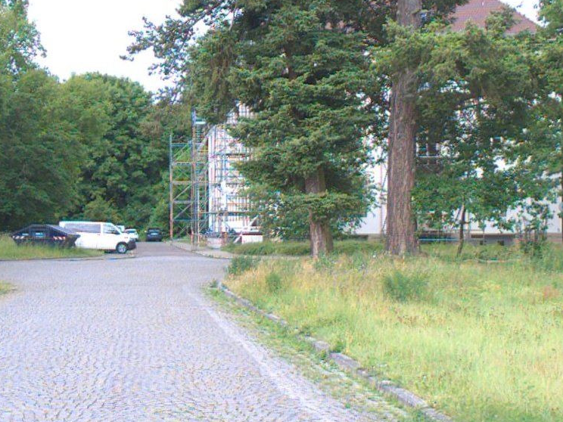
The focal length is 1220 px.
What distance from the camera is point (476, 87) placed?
1405 inches

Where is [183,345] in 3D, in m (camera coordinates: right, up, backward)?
(-1.34, -1.75, -16.68)

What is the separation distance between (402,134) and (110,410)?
2841 cm

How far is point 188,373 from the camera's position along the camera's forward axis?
13358mm

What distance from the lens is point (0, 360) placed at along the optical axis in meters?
14.3

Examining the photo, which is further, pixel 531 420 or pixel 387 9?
pixel 387 9

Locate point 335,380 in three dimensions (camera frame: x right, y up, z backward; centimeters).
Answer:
(59, -176, -1345)

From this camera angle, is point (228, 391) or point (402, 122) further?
point (402, 122)

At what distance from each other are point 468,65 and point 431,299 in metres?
11.6

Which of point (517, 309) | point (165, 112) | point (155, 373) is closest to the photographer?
point (155, 373)

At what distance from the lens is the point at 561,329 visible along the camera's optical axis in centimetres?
1628

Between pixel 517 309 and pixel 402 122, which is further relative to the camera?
pixel 402 122

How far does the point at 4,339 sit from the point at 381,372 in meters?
6.51

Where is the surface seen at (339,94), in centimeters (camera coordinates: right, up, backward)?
(176, 343, -3814)

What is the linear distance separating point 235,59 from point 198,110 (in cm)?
203

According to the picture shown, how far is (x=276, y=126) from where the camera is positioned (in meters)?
37.8

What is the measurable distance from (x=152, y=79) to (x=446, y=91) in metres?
11.5

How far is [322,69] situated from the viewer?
126 feet

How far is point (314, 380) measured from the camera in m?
13.2

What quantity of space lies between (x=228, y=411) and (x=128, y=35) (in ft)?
109

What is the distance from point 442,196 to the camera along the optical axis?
36081 millimetres

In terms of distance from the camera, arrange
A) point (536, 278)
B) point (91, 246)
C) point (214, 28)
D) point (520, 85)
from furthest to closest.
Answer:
1. point (91, 246)
2. point (214, 28)
3. point (520, 85)
4. point (536, 278)

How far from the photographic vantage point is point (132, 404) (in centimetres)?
1088
